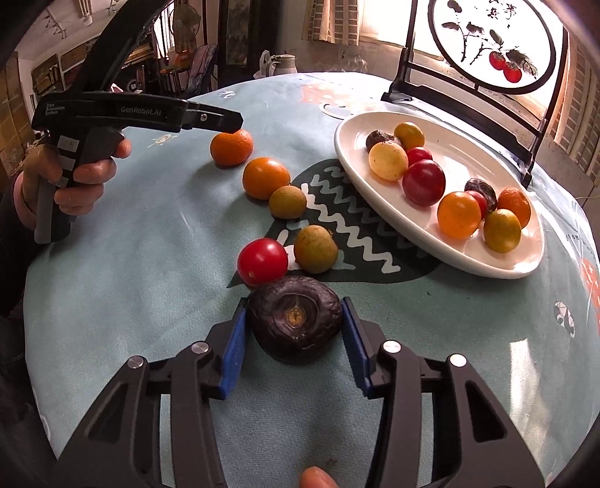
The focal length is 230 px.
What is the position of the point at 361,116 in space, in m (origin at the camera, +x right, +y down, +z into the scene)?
(0.076, -0.153, 0.237)

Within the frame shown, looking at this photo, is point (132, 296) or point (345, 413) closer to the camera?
point (345, 413)

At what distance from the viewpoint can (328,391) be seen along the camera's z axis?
10.1cm

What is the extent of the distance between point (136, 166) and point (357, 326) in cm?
29.5

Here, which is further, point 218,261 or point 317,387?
point 218,261

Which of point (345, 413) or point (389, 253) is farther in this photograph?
point (389, 253)

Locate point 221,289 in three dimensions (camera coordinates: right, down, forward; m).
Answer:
(-0.047, 0.027, 0.135)

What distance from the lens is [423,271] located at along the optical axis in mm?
147

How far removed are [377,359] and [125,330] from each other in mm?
146

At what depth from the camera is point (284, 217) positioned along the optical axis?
0.168 m

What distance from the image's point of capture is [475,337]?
11.1 centimetres

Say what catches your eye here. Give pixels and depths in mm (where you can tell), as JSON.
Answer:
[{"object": "red tomato", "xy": [263, 262], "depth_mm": 122}, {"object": "orange", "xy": [265, 177], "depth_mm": 169}, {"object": "dark wrinkled fruit", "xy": [295, 322], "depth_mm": 103}, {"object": "white oval plate", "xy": [521, 259]}]

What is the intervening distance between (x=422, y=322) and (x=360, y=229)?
0.270ft

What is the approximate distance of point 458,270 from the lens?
145 mm

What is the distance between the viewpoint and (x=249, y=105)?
320 millimetres

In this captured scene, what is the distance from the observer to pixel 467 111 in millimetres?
329

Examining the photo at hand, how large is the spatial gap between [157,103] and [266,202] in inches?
4.52

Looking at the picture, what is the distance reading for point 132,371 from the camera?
0.178 ft
